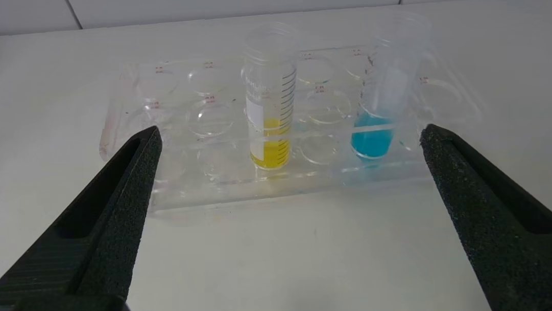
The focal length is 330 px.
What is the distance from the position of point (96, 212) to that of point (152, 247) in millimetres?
166

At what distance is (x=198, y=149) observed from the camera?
0.278 m

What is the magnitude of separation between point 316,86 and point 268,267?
0.186 meters

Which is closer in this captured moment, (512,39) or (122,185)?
(122,185)

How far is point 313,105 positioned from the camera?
316 mm

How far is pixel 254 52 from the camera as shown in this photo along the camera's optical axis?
16.6cm

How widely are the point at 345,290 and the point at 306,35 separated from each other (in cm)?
28.3

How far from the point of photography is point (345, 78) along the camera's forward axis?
341 mm

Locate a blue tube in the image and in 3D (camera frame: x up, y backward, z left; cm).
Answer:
(382, 97), at (3.5, -20.3, -6.5)

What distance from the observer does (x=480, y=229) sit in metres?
0.088

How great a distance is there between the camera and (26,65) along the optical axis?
0.344 meters

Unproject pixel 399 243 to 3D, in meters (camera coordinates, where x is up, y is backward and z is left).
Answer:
(-0.063, -0.239, -0.088)

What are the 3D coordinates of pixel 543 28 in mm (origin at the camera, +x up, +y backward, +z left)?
(155, -405, -327)

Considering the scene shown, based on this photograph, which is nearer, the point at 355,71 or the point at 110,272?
the point at 110,272

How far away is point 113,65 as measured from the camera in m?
0.347

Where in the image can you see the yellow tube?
[270,97]

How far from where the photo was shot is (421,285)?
0.728ft

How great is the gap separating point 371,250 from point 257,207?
0.088 metres

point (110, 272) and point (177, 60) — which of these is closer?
point (110, 272)

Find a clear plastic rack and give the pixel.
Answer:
(209, 182)
